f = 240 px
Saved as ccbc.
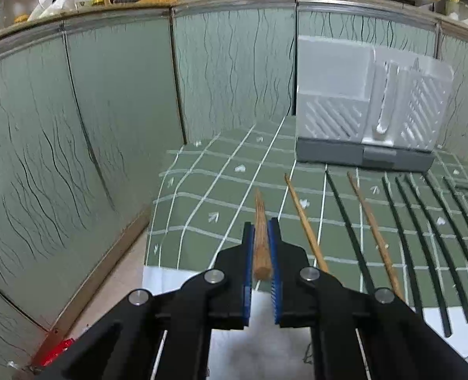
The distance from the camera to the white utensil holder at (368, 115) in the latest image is 29 centimetres.
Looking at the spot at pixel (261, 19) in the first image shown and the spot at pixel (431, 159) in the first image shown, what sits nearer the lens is the spot at pixel (431, 159) in the first image shown.
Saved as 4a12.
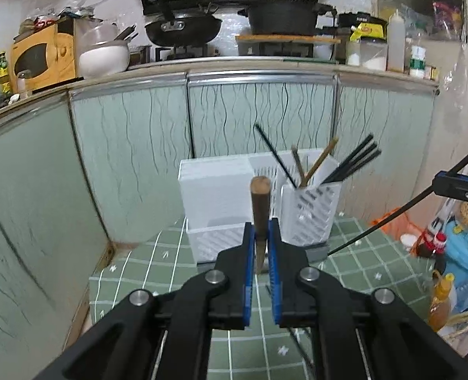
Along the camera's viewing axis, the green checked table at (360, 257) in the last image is 41 centimetres out.
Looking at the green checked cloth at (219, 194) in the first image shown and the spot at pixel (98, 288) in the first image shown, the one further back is the spot at pixel (98, 288) in the first image shown.
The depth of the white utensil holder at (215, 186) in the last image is 33 centimetres.
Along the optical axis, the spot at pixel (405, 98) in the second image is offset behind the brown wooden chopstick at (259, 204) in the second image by 53 centimetres.
